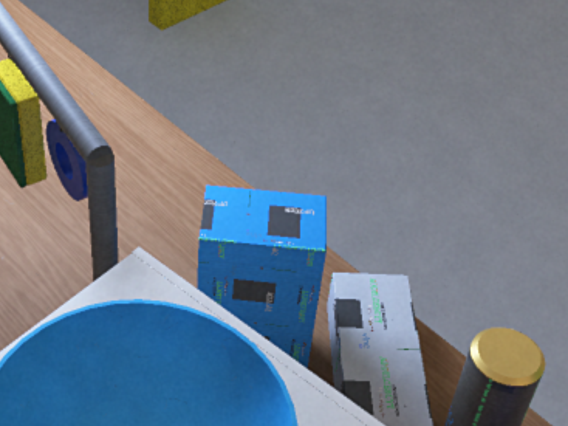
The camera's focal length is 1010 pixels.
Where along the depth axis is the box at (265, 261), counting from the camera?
31.3 inches
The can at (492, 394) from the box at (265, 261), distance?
7.5 inches
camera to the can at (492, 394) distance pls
30.8 inches
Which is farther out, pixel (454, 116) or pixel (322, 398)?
Pixel (454, 116)
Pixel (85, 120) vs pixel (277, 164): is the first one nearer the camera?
Yes
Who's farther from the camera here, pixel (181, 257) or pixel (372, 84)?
Pixel (372, 84)
